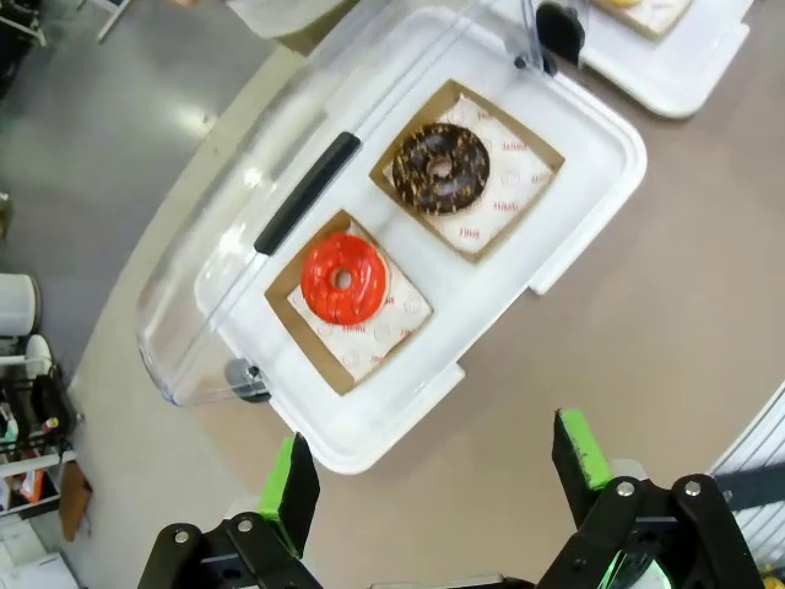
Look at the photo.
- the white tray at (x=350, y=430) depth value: 45.2 centimetres
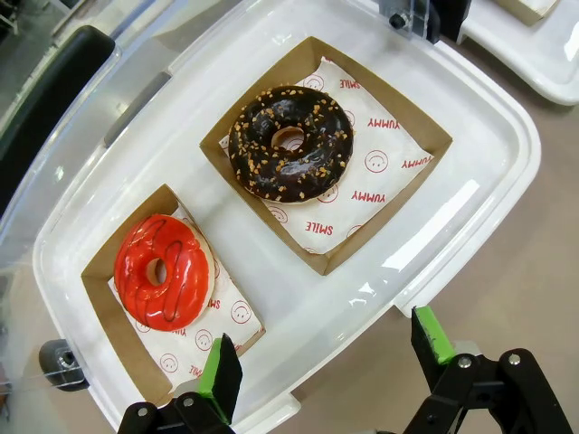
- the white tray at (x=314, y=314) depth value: 23.7 centimetres
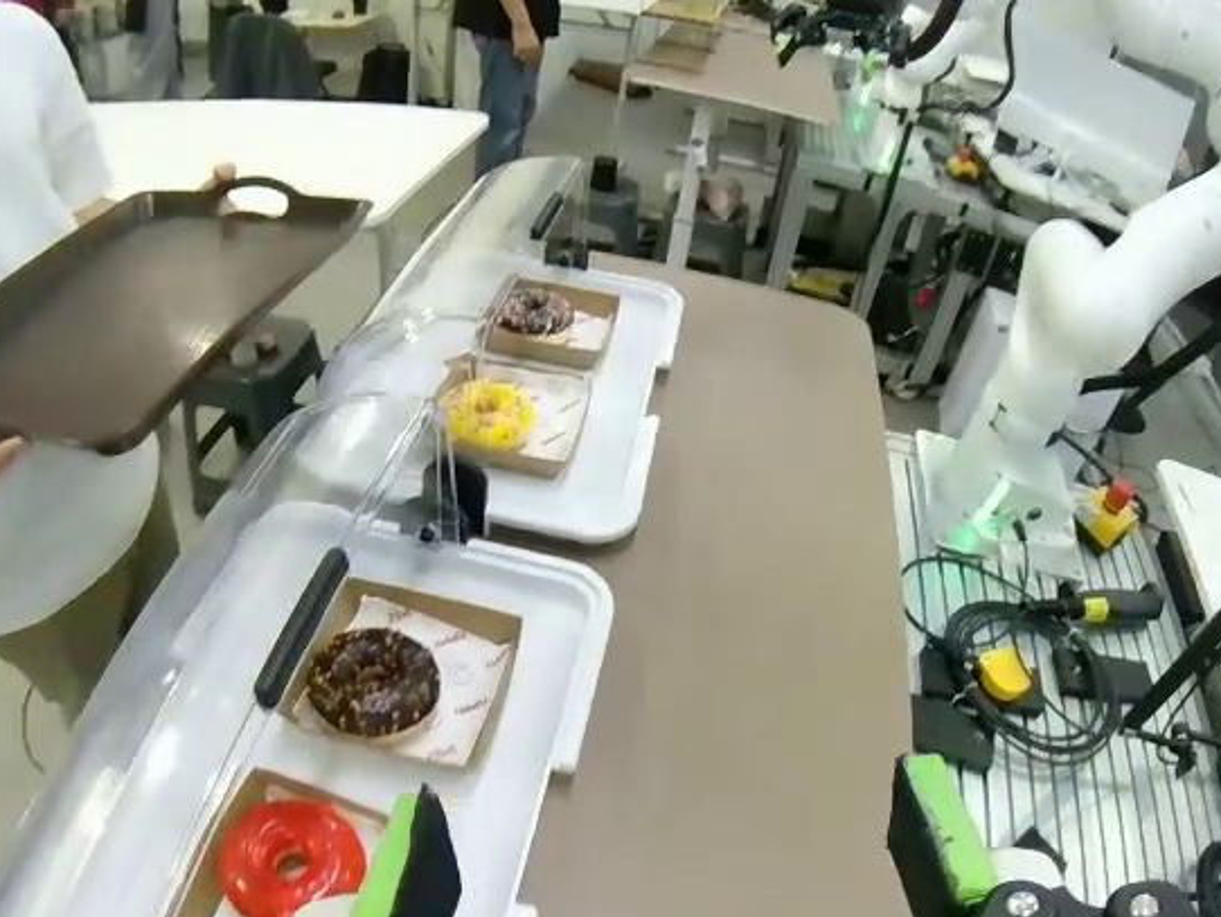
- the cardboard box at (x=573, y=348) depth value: 84.2 centimetres
